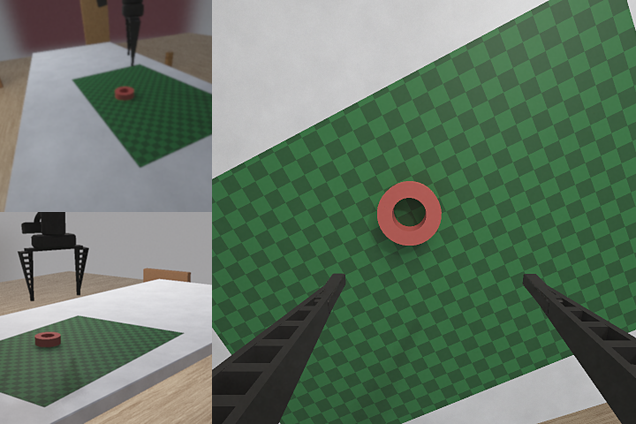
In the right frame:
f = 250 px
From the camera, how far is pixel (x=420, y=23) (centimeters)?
22.3 cm
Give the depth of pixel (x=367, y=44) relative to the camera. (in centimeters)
22.4 cm
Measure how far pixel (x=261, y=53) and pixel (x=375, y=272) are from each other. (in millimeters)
231 mm
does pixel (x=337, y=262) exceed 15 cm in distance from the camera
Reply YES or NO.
YES
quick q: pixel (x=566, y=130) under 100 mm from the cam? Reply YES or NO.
NO
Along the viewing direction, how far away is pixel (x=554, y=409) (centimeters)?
30.5 cm
